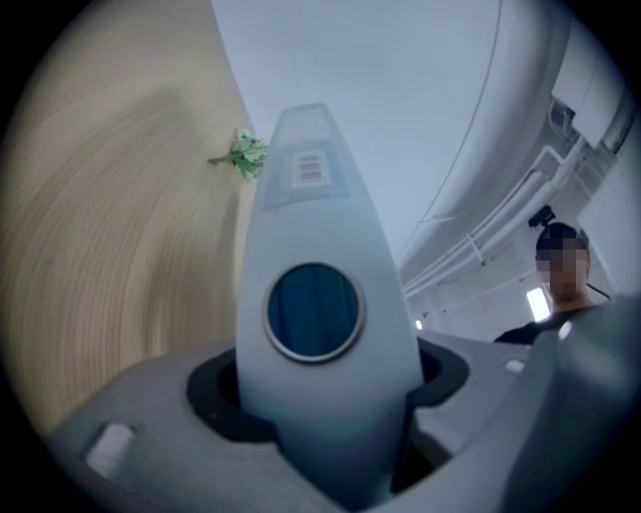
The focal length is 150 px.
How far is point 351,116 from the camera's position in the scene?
59.4 cm
